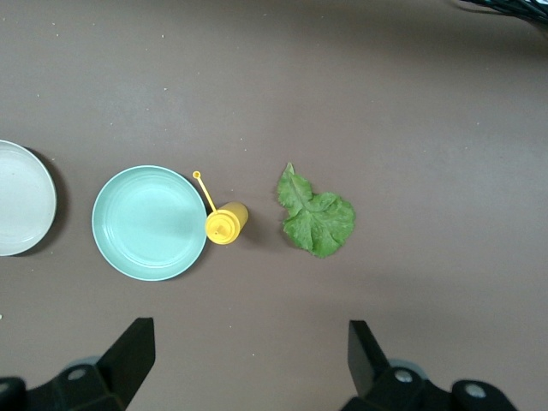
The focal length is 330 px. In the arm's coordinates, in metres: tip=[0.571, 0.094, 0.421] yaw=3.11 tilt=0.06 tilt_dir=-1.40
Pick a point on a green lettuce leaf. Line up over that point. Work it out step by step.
Green lettuce leaf: pixel (318, 224)
Spot straight below the gripper: (271, 227)
Error right in the image ≈ 0.083 m
Error up in the image ≈ 0.007 m
Image right, in the arm's axes = (cos(yaw), sin(yaw)) = (cos(3.11), sin(3.11)) = (-1.000, 0.032)
Image up, in the arm's axes = (-sin(yaw), cos(yaw)) = (-0.032, -1.000)
Move = error right · image right + error up · image up = 0.083 · (-1.000, 0.032) + 0.007 · (-0.032, -1.000) = (-0.083, -0.004) m
Target = tip + move = (0.571, 0.094) + (-0.083, -0.004) = (0.488, 0.090) m
Length of the move = √((-0.083)² + (-0.004)²) = 0.083 m
Already lined up (within 0.02 m)? 0.083 ≥ 0.02, so no
